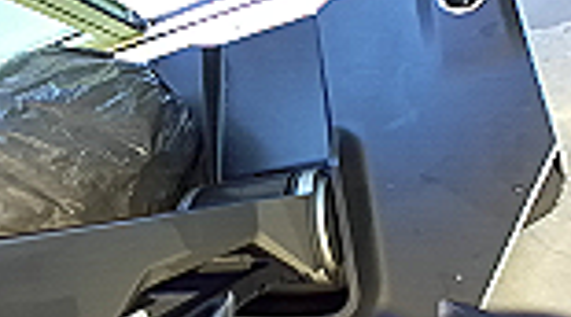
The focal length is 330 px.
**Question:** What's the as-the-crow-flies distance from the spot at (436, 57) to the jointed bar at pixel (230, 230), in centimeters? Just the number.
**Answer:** 32.8

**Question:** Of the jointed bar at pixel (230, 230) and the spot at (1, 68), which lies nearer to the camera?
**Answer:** jointed bar at pixel (230, 230)

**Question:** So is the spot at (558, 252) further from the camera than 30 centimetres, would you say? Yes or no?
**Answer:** Yes.

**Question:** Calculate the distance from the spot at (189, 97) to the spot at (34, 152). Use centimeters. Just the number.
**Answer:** 25.4

